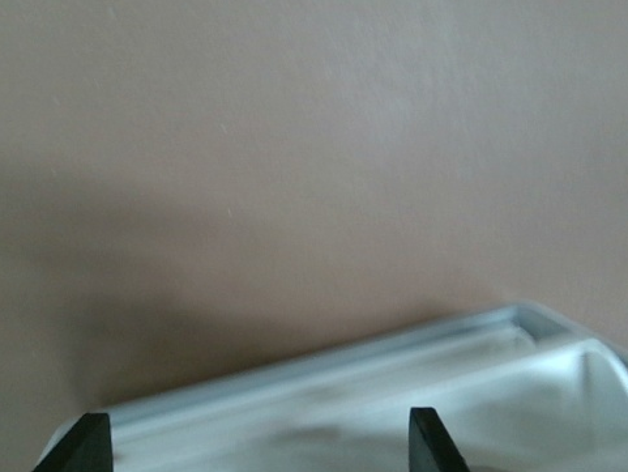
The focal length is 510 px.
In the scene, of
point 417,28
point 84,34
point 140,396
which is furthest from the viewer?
point 140,396

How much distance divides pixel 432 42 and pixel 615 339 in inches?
8.74

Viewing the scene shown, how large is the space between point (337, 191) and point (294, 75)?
0.066 metres

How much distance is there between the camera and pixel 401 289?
0.986 feet

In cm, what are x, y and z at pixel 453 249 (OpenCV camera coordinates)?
(8.1, 0.8, 29.9)

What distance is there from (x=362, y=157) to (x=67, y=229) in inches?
6.44

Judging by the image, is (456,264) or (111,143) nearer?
(111,143)

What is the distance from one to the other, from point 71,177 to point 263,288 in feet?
0.389

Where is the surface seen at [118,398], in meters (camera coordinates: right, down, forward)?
(-0.114, 0.094, 0.291)

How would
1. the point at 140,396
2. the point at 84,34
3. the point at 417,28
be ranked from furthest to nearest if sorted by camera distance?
1. the point at 140,396
2. the point at 417,28
3. the point at 84,34

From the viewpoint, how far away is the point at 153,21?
247 mm

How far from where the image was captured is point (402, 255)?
29.5 centimetres

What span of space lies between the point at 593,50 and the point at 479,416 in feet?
0.681

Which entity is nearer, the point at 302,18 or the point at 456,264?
the point at 302,18

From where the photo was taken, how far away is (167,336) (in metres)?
0.286

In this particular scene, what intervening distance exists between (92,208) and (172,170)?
0.156ft

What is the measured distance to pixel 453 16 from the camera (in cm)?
26.8

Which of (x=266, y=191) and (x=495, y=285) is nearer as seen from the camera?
(x=266, y=191)

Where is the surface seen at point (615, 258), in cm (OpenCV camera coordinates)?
(18.5, 1.4, 31.6)

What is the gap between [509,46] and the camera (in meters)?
0.276

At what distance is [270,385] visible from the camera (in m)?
0.284

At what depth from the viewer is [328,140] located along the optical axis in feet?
0.898

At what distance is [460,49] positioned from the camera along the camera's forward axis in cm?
27.2
